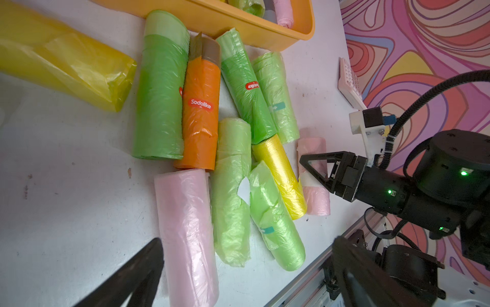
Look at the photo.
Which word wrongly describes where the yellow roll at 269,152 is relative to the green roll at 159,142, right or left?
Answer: left
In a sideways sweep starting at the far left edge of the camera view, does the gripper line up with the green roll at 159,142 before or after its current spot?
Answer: before
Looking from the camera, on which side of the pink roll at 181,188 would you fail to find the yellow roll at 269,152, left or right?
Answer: left
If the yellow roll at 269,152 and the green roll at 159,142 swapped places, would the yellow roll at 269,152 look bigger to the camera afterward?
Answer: yes
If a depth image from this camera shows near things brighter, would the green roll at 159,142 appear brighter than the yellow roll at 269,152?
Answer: yes
